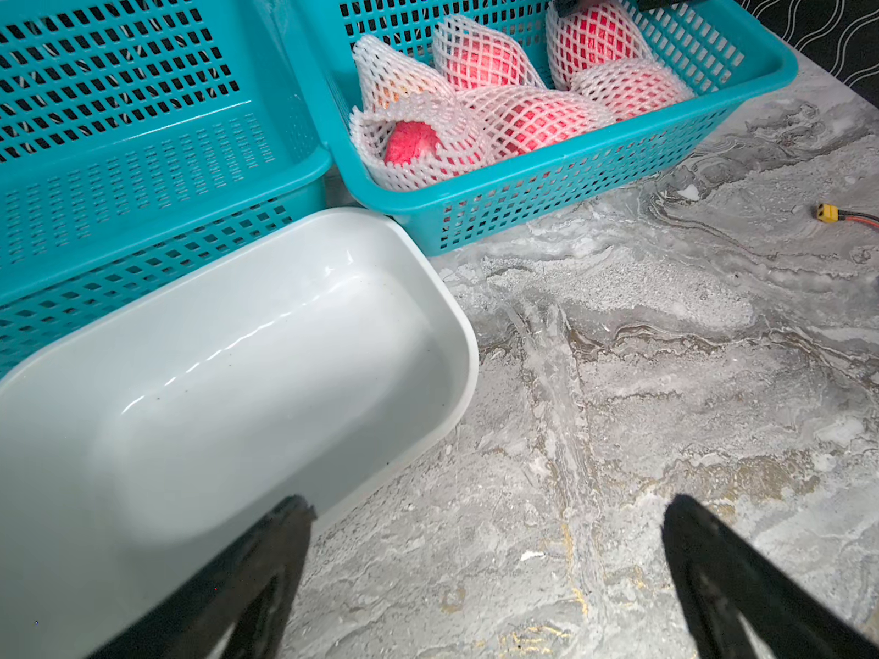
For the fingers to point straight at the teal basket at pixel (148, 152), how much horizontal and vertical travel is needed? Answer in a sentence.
The end effector points straight at the teal basket at pixel (148, 152) after shifting 315 millimetres left and 57 millimetres up.
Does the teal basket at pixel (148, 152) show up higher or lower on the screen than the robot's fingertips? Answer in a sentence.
In the 2D image, the teal basket at pixel (148, 152) appears higher than the robot's fingertips.
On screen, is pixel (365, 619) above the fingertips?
No.
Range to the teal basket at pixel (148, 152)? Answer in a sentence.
The teal basket at pixel (148, 152) is at a depth of 339 millimetres.
